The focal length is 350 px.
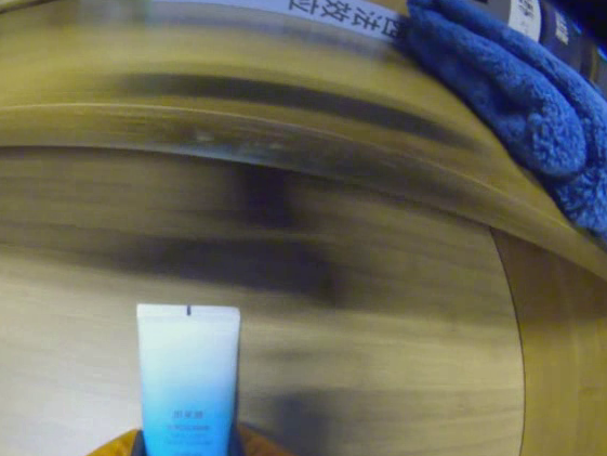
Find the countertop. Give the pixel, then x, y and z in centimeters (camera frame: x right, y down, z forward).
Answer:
[93,83], at (-5.5, -5.3, 8.5)

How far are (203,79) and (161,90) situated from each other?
0.049 ft

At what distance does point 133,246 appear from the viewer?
0.576 feet

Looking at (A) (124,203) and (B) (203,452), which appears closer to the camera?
(B) (203,452)

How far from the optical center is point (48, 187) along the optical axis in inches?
7.28

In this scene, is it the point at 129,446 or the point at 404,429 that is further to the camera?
the point at 404,429

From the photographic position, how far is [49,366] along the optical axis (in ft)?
0.406

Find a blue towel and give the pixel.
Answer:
[554, 132]

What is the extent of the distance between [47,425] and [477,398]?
0.245m

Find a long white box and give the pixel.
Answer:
(278,1)

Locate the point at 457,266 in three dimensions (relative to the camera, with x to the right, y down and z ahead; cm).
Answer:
(10.8, 2.4, 23.0)

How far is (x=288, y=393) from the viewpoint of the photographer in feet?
0.497

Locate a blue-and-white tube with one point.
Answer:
(188, 407)

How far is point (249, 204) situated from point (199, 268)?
5.6cm

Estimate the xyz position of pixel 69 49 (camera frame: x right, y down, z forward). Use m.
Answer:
(-0.082, -0.092, 0.105)

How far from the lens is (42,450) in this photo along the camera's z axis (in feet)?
0.319

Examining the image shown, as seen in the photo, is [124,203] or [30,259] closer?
[30,259]

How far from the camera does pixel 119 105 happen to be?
0.258ft

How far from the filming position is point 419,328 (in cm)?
19.3

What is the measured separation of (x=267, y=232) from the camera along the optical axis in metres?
0.202
